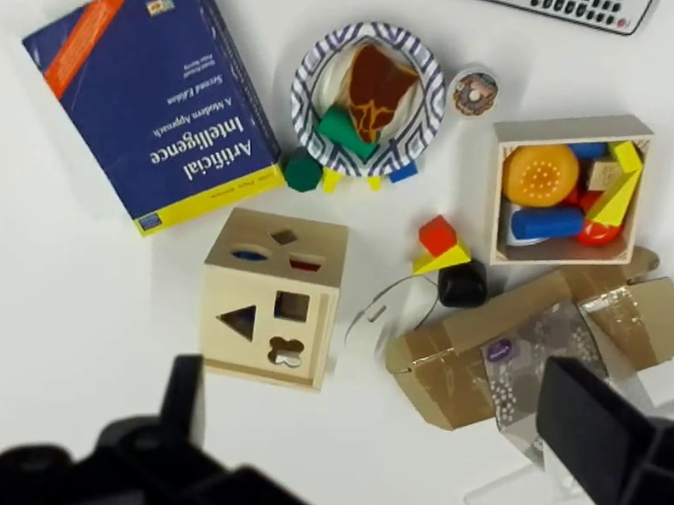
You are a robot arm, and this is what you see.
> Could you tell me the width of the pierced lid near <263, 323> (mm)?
143 millimeters.
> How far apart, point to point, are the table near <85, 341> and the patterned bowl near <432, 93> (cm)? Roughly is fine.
57 centimeters.
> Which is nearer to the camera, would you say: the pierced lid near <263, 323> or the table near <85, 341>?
The pierced lid.
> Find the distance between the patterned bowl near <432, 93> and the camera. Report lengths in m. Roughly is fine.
0.60 meters.
